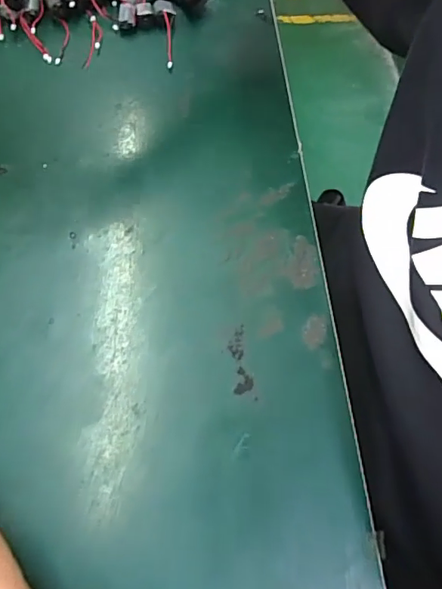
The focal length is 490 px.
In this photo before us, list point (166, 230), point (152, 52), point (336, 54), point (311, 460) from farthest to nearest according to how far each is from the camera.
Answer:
point (336, 54) → point (152, 52) → point (166, 230) → point (311, 460)

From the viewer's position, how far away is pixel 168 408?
319mm

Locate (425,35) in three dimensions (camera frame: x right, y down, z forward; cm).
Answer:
(10.8, -13.8, 23.7)

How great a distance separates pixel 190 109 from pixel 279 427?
266mm

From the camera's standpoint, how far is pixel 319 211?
1.734 feet

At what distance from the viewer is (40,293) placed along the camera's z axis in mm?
334

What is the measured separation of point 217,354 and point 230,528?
9.2 centimetres

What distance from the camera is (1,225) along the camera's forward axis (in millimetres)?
347

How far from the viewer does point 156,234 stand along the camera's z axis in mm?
361

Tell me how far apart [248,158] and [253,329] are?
147 mm

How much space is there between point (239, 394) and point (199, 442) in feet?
0.119

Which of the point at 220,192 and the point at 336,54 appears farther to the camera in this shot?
the point at 336,54

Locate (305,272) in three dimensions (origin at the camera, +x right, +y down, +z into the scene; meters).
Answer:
(0.059, -0.021, 0.359)

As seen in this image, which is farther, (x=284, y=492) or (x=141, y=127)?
(x=141, y=127)

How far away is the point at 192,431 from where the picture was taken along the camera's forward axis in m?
0.317

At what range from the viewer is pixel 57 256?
13.57 inches

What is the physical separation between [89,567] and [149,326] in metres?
0.127

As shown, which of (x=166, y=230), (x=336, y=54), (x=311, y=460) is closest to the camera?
(x=311, y=460)

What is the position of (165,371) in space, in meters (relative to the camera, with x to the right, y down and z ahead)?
(-0.037, 0.042, 0.326)

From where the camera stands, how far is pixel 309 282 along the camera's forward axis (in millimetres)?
357

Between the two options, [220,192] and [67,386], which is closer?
[67,386]

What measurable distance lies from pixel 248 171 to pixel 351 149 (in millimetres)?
1036

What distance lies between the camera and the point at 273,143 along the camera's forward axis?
0.404 meters
